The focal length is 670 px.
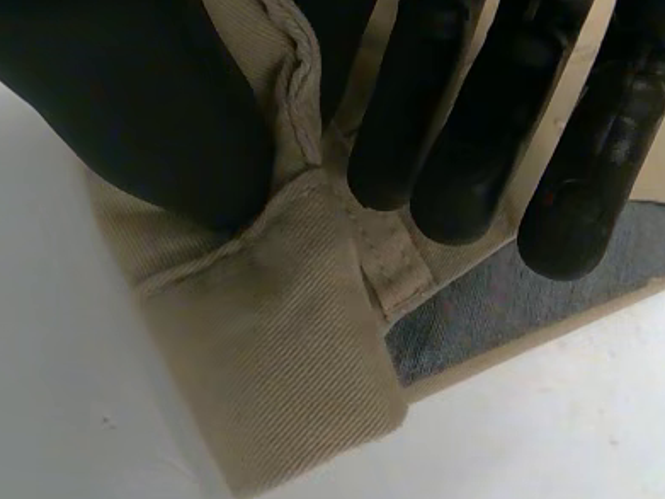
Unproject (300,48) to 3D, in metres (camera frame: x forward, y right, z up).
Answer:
(0.134, -0.006, 0.040)

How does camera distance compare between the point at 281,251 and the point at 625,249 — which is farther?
the point at 625,249

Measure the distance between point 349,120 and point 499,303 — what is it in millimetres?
59

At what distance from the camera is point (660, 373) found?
0.617 feet

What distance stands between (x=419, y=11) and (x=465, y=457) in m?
0.098

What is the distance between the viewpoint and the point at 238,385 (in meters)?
0.124

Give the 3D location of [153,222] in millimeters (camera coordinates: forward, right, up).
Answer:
(130, -34, 5)

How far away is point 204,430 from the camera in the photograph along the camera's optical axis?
12.8 centimetres

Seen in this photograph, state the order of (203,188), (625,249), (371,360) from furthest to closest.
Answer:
1. (625,249)
2. (371,360)
3. (203,188)

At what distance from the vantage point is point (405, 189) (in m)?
0.138

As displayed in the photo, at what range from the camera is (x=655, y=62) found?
4.25 inches

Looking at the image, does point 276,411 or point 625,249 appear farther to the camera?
point 625,249

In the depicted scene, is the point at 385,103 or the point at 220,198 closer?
the point at 220,198

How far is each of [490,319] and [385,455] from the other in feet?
0.145

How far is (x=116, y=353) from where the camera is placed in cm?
12.9

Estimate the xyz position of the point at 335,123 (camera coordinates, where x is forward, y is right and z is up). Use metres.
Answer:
(0.158, 0.001, 0.029)

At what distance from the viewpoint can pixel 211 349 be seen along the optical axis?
12.5 cm

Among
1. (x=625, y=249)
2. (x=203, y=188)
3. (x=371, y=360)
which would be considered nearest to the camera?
(x=203, y=188)

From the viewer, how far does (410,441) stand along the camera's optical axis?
5.83 inches

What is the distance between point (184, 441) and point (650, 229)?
0.152m

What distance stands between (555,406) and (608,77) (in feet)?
0.295

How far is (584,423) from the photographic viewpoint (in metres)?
0.170

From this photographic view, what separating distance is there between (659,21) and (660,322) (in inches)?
4.57
